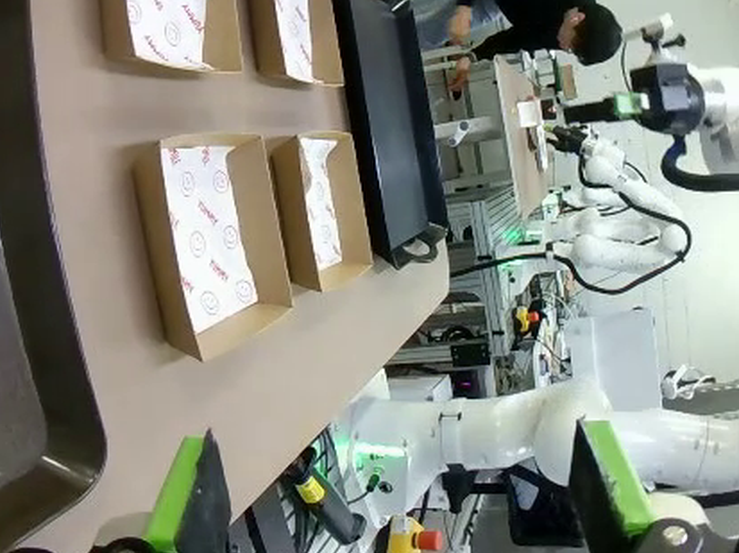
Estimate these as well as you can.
Input: Give the 3D distance separating the black tray near (387, 95) and pixel (315, 70). In cm, please. Number only.
Output: 21.2
Input: Along the viewing direction, how far away is the boxes near (208, 247) in cm? Number only.
Output: 47.0
Input: Distance of the boxes near (208, 247) relative to pixel (682, 287) in cm? Number only.
Output: 403.9
Input: Distance of the black tray near (387, 95) from the lens in cm? Number only.
Output: 85.8
Input: What is the distance between the camera and pixel (242, 190) in cm? Number only.
Output: 51.2
Input: Which object has the greater depth, pixel (315, 70) or pixel (233, 185)?
Output: pixel (315, 70)
